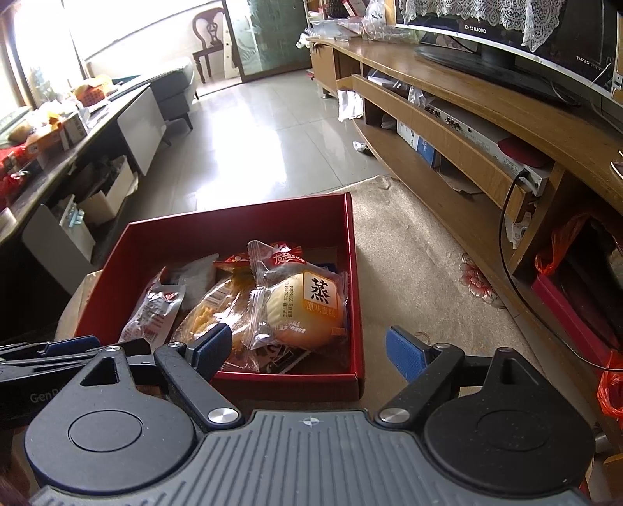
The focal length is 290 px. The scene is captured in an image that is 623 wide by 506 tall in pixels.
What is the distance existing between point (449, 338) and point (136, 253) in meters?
0.37

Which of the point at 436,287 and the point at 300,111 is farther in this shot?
the point at 300,111

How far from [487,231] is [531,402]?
563mm

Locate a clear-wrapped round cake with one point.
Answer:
(308, 308)

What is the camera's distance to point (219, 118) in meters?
1.55

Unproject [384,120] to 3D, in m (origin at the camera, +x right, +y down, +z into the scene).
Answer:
(0.233, -0.464, 0.841)

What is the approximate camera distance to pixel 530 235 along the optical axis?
367 mm

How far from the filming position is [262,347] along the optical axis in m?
0.21

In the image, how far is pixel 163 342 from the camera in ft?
0.77

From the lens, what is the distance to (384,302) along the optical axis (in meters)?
0.28

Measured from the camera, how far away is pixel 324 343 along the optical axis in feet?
0.70

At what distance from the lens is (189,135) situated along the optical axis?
4.726ft

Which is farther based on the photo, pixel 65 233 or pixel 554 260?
pixel 65 233

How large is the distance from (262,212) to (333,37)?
1235mm

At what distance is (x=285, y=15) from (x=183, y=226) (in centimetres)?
271.8

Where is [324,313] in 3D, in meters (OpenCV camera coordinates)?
(0.009, 0.036, 0.208)

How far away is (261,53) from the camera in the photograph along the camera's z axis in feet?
6.91

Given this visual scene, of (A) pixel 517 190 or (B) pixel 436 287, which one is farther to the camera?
(A) pixel 517 190
